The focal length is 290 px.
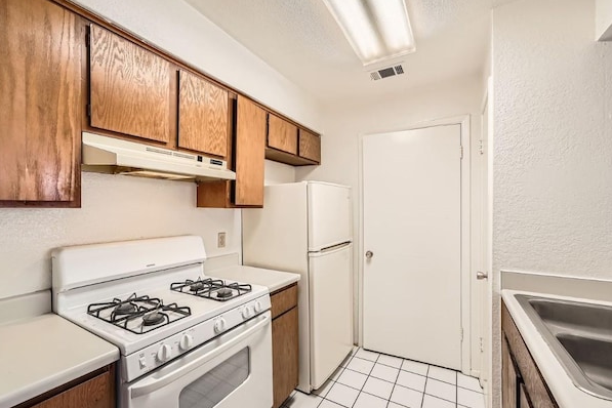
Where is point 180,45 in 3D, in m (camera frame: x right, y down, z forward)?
(-0.64, -0.81, 1.48)

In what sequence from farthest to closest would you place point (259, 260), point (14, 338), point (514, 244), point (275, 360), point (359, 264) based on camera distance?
point (359, 264) > point (259, 260) > point (275, 360) > point (514, 244) > point (14, 338)

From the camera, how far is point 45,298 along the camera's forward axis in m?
1.21

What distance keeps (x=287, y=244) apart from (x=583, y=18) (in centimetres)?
196

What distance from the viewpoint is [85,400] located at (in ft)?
2.80

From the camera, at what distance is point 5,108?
93 centimetres

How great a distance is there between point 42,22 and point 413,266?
2.63 meters

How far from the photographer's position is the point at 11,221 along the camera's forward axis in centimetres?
114

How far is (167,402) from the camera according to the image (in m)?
1.02

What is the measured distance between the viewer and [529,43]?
4.70 feet

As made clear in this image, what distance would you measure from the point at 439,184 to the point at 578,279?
3.87ft

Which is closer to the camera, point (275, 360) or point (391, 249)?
point (275, 360)

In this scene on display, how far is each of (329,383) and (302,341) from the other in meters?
0.45

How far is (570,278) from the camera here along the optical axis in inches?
52.5

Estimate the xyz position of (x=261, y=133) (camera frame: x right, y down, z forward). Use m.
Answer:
(-0.32, -0.50, 2.05)

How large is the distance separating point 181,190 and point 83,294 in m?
0.77

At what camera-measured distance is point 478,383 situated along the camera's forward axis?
7.03ft

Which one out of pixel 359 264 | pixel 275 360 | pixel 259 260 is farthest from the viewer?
pixel 359 264

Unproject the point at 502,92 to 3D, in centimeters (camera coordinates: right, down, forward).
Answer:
(100, -56, 147)

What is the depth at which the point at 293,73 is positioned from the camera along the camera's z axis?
2.24 metres

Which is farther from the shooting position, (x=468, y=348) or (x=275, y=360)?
(x=468, y=348)

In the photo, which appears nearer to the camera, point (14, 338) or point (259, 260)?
point (14, 338)

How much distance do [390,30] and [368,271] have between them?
1892mm
